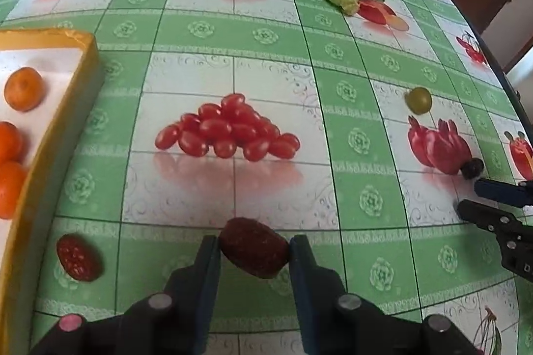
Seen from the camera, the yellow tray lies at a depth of 113 millimeters.
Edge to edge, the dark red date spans 29 millimeters.
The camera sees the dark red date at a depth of 113 millimeters.
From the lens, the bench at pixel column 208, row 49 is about 234 millimeters away.
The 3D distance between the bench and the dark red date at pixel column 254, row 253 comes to 182 millimeters.
